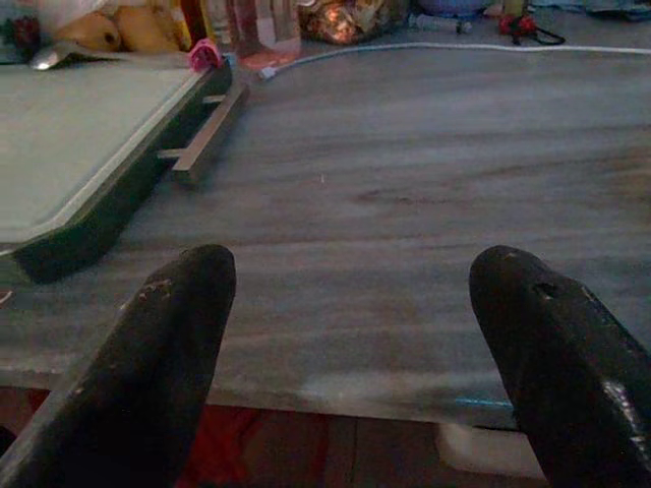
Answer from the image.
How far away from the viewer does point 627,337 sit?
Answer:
About 0.064 m.
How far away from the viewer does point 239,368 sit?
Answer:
About 0.152 m.
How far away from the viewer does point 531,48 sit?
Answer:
About 0.411 m.
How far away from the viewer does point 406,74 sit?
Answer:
About 0.383 m.
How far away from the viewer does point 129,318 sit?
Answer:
About 0.066 m.
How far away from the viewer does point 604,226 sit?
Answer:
About 0.201 m.
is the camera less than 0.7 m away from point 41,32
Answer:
Yes.
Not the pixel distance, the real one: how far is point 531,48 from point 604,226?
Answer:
About 0.290 m.
